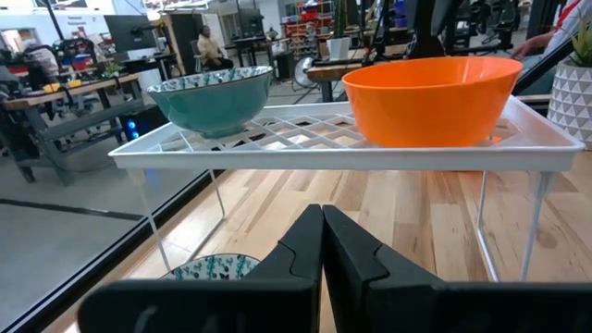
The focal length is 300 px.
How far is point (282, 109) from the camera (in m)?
0.338
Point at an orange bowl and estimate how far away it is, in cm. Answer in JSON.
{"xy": [428, 102], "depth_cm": 18.1}
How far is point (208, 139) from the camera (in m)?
0.285
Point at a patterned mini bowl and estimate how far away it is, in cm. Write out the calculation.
Pixel: (210, 101)
Opposite edges: (163, 113), (267, 95)
Apparent size = √((267 - 163)² + (113 - 95)²) = 106 px
Physical size ≈ 9.8 cm
Depth = focal length × physical size / apparent size = 300 × 9.8 / 106 = 27.7 cm
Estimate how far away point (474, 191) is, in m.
0.388
